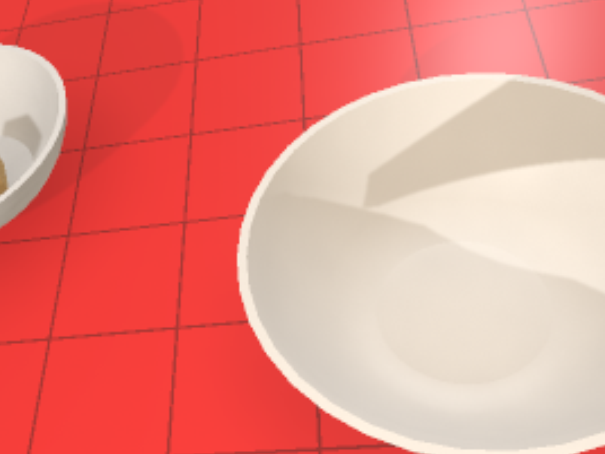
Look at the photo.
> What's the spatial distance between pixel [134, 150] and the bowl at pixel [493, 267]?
16.3 centimetres
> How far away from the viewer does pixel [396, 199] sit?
27.1 centimetres
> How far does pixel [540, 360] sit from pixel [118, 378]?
14.2 centimetres
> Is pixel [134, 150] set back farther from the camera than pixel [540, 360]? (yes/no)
Yes
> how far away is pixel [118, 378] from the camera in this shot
25.1 centimetres
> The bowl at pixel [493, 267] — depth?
25.8 centimetres
